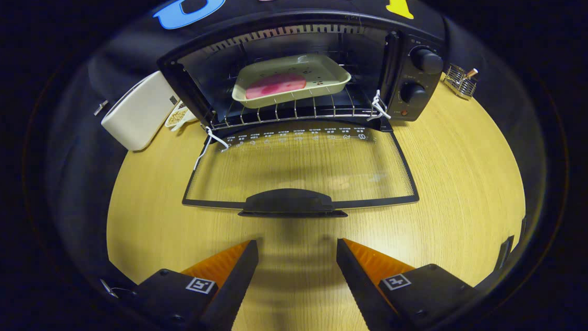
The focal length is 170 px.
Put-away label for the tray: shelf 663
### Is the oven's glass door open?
Yes, the glass door is folded down open.

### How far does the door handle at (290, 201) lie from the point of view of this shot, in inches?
6.4

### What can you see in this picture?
A black toaster oven with its glass door open sits on a wooden table, with a pale tray holding something pink inside and two gripper fingers in the foreground.

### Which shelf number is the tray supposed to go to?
The tray should go to shelf 663.

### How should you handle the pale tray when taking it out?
Grip it by the rim and slide it out slowly, keeping it level.

